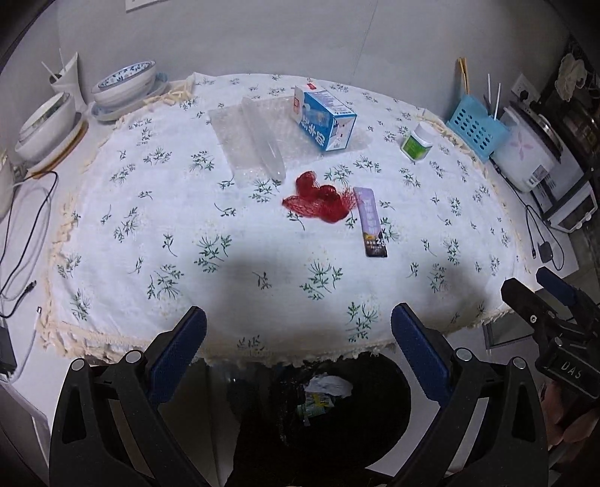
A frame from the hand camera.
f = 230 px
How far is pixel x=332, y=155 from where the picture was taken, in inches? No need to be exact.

Close to 13in.

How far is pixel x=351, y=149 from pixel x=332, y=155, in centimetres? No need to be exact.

Close to 4cm.

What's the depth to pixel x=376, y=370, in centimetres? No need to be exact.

The depth is 46cm.

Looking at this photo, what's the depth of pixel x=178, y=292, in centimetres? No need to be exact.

Close to 20cm.

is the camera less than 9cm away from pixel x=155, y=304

no

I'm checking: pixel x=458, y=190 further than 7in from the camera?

yes

